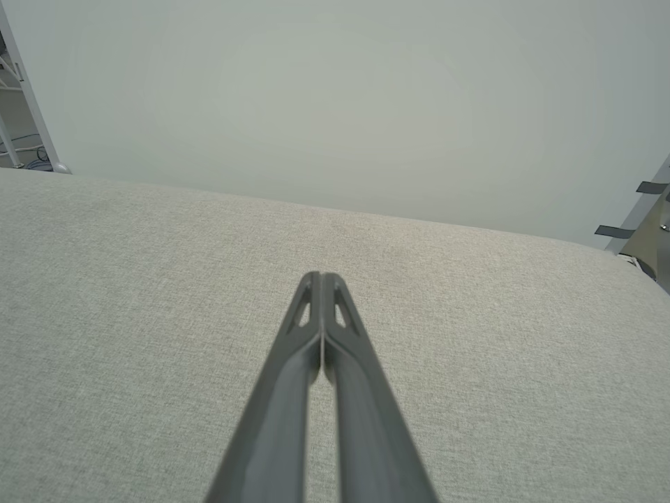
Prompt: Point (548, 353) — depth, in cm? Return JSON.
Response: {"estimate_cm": 29.2}

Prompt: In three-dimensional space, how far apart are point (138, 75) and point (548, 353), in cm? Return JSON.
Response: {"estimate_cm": 73.7}

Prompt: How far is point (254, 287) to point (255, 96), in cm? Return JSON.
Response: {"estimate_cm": 42.5}

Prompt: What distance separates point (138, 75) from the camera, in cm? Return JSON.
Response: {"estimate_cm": 59.3}

